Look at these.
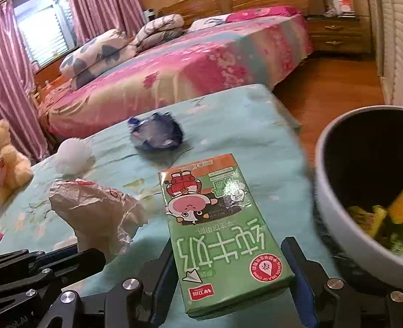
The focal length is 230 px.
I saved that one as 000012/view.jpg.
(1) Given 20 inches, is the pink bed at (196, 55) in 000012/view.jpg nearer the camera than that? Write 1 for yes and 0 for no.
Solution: 0
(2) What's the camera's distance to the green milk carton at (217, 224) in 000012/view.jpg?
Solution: 3.4 inches
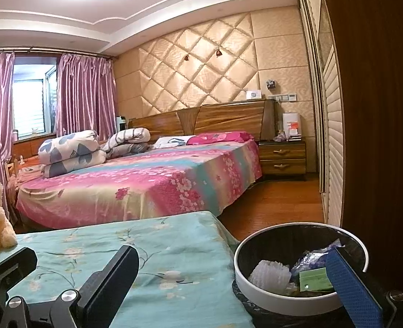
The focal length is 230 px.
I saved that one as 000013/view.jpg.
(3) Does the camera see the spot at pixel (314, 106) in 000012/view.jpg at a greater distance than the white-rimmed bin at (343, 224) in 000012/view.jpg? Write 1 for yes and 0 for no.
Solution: 1
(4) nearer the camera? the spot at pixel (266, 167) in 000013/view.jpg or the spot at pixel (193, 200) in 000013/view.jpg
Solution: the spot at pixel (193, 200) in 000013/view.jpg
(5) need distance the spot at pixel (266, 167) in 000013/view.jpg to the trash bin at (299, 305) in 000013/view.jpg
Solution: 79.9 inches
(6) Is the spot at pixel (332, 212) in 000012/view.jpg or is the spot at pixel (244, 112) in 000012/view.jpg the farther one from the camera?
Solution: the spot at pixel (244, 112) in 000012/view.jpg
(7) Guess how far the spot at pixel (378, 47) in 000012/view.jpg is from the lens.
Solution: 42.6 inches
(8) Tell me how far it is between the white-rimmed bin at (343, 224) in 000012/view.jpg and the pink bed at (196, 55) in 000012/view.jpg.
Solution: 28.6 inches
